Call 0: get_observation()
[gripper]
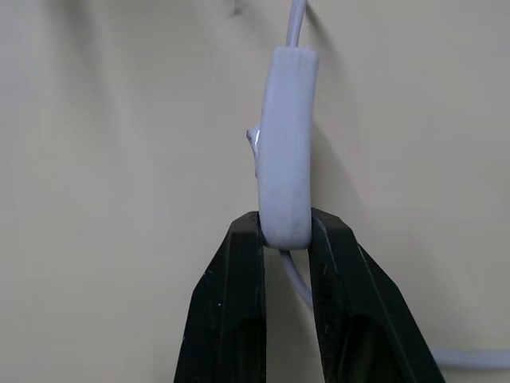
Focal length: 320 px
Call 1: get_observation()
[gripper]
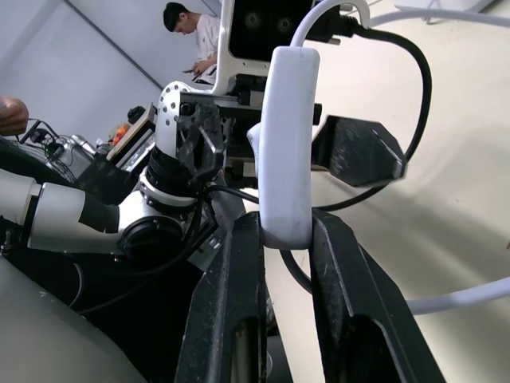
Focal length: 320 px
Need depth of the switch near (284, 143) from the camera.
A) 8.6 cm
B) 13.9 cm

A

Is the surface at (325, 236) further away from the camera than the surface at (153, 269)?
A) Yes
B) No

B

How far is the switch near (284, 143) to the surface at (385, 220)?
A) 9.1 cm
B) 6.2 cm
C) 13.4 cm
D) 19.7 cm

D

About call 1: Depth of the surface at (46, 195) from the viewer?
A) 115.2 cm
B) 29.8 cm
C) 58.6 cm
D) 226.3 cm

B

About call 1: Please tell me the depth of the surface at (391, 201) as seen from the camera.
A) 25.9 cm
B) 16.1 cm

A

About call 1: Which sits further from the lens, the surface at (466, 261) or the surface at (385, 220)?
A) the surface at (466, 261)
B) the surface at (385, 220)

B

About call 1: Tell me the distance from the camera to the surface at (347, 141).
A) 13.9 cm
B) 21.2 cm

A

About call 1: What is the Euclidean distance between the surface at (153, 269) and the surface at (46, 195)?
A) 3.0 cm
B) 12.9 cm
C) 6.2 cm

B

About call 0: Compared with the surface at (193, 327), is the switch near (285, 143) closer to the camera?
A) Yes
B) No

B

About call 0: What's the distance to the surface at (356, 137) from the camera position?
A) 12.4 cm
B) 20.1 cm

A

